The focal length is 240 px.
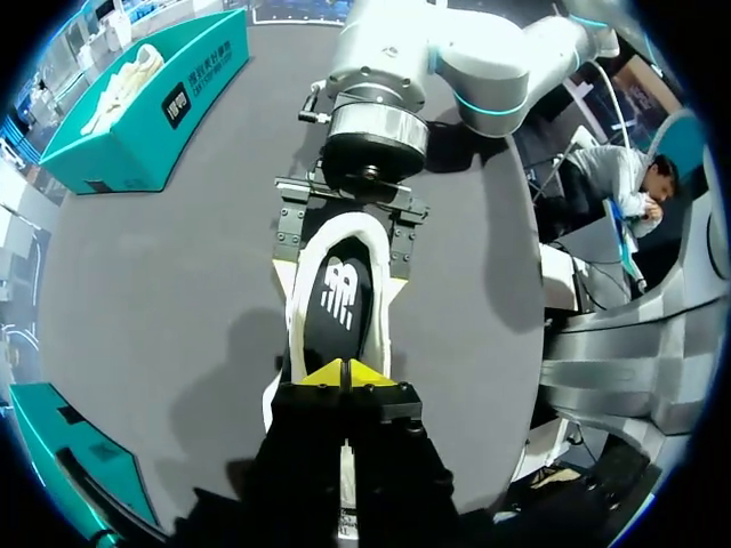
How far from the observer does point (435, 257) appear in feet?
0.964

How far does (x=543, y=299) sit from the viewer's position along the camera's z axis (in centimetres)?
31.7

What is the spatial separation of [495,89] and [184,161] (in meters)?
0.417

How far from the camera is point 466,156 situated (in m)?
0.349

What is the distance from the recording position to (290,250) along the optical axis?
0.192 meters

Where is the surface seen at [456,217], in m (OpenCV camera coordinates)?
(0.142, -0.077, 0.314)

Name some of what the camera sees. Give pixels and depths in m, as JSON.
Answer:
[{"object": "black insole", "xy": [338, 301], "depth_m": 0.206}]

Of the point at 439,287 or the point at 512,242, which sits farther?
the point at 512,242

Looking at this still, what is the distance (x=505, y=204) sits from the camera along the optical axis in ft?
1.122

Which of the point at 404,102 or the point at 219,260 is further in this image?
the point at 219,260

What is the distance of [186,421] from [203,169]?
1.086 feet

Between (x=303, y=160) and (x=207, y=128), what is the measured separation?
0.185 m

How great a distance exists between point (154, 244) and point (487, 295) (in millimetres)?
451

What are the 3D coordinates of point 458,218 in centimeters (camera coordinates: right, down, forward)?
(14.6, -7.6, 31.5)

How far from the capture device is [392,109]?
0.122m

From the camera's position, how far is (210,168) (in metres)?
0.268

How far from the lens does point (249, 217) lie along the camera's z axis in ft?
0.867
